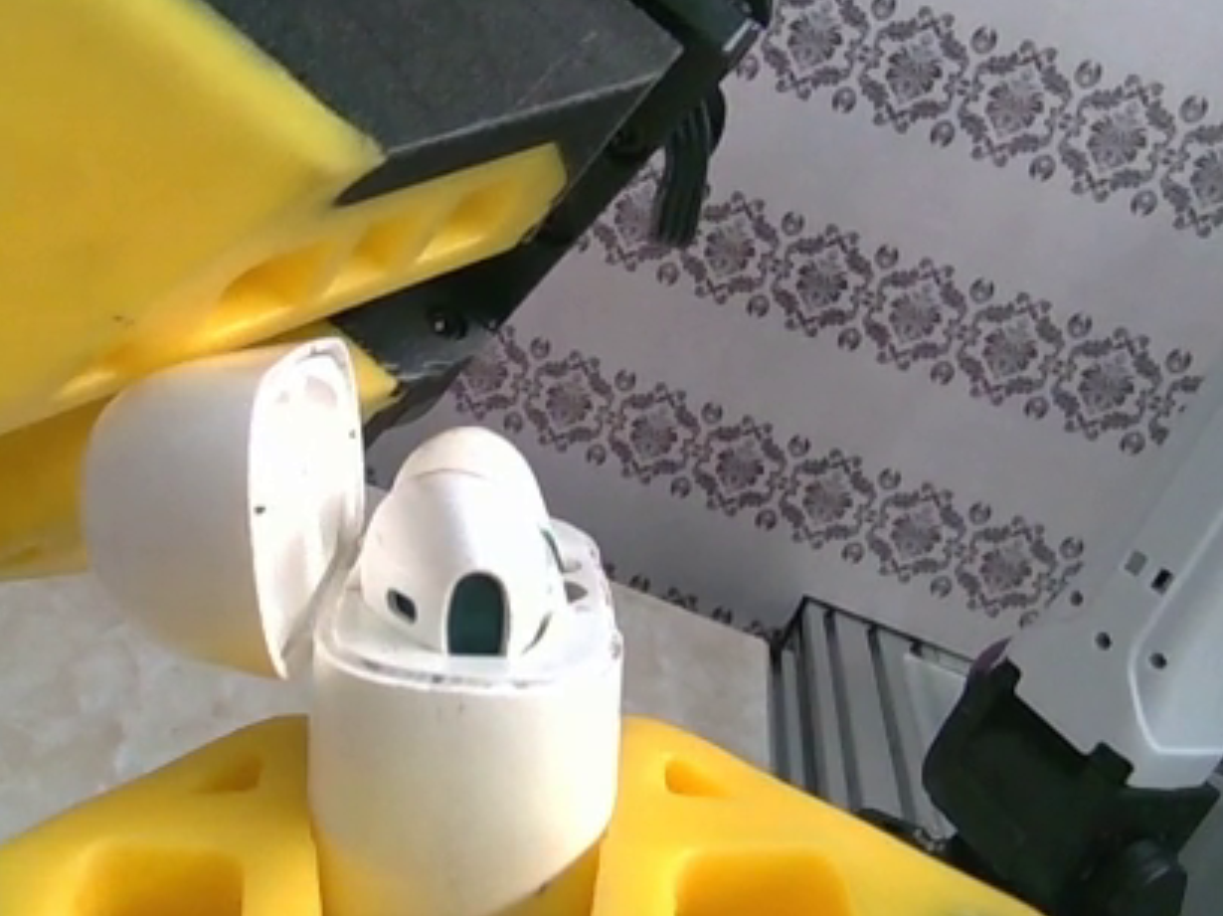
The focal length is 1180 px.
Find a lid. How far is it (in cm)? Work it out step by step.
Location: (219, 460)
Endpoints: (222, 359), (222, 663)
Size in the image = 663 - 359 = 304 px
True size ≈ 2.1 cm
Distance from the camera = focal length * true size / size in the image = 1180 * 2.1 / 304 = 8.2 cm
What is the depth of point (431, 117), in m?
0.088
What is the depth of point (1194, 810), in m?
0.408
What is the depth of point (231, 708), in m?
0.521
